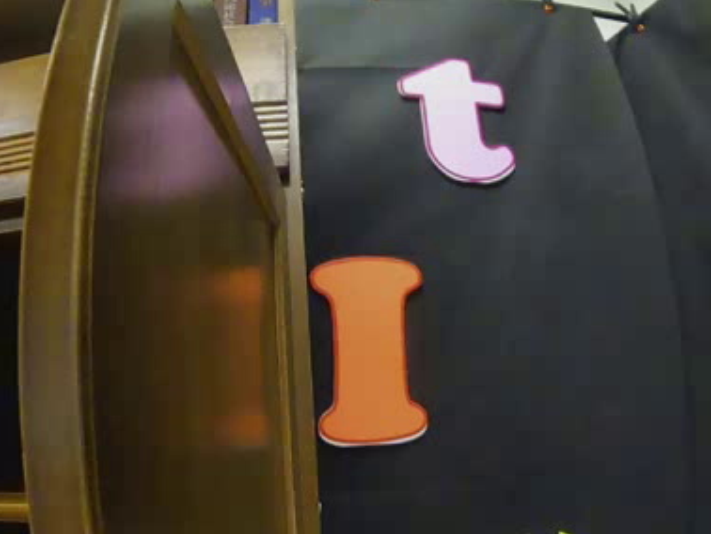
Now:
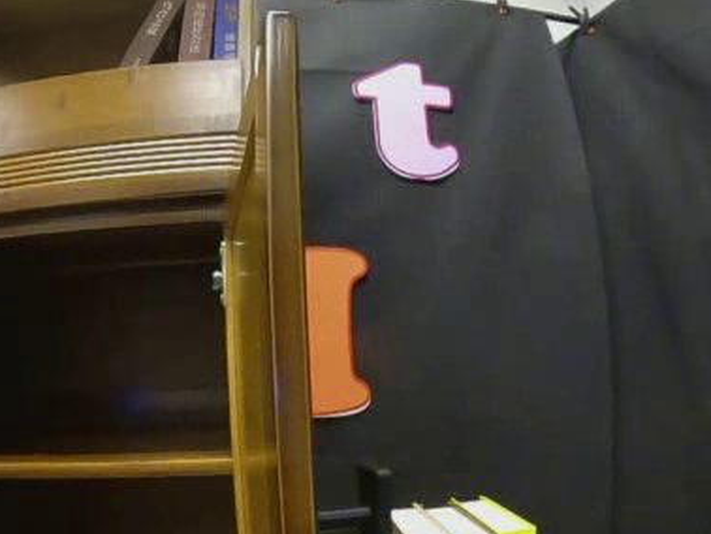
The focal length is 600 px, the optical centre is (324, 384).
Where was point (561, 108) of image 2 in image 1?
[617, 106]
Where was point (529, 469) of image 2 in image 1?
[598, 497]
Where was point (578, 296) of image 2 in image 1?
[646, 307]
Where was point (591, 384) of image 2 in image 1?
[663, 403]
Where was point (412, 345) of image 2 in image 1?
[471, 363]
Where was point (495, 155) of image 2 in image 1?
[551, 156]
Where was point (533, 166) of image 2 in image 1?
[592, 168]
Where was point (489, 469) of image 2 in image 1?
[557, 499]
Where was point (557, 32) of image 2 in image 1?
[606, 30]
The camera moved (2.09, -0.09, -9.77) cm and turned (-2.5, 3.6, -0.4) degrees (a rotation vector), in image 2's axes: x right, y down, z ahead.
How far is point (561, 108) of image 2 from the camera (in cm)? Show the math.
Match in image 1: (617, 106)
Lens distortion: too large to triangulate
Estimated depth: about 106.3 cm
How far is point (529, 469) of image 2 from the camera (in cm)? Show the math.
Match in image 1: (598, 497)
Lens distortion: too large to triangulate
Estimated depth: about 103.9 cm
